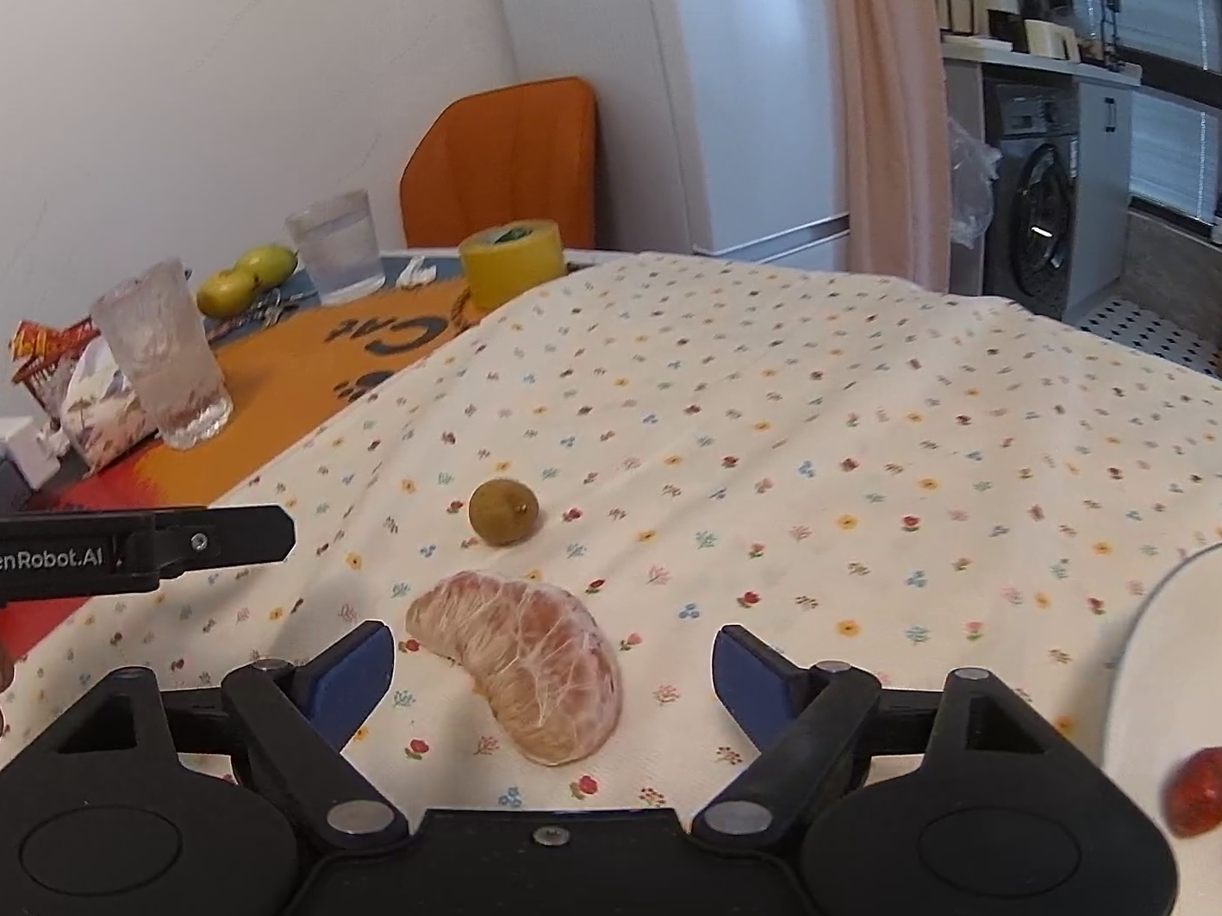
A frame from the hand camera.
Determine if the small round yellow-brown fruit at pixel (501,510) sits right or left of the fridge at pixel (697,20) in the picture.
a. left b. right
a. left
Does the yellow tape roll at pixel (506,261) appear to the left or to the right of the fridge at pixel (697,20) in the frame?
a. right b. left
b. left
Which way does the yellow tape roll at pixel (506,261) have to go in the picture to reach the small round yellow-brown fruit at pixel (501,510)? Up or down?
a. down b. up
a. down
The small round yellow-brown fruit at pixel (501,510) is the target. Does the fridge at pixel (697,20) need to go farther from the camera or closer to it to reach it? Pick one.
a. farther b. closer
b. closer
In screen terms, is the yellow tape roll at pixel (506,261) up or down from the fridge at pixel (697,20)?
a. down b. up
a. down
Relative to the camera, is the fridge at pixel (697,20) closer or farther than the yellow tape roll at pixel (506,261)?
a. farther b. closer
a. farther
